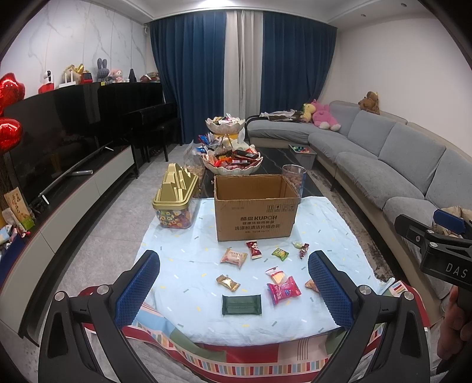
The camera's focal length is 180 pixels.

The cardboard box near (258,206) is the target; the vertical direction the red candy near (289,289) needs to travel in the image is up.
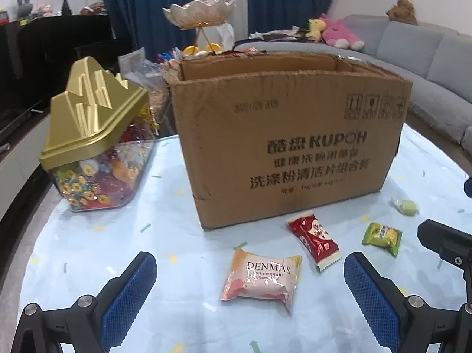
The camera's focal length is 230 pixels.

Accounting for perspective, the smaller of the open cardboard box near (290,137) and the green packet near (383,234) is the green packet.
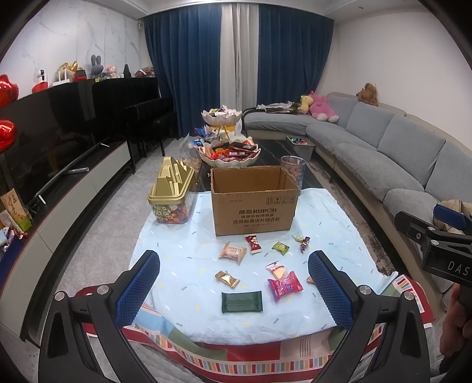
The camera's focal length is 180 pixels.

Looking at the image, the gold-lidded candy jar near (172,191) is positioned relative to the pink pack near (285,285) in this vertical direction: up.
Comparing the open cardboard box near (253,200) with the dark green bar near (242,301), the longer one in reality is the open cardboard box.
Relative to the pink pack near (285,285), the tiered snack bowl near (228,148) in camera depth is farther.
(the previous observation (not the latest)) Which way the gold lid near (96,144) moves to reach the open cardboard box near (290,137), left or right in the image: right.
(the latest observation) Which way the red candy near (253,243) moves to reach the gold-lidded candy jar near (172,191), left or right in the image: left.
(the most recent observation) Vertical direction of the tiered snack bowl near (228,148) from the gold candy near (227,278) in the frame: up
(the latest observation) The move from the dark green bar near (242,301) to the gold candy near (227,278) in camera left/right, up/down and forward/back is 0.034 m left, 0.037 m up and 0.050 m forward.
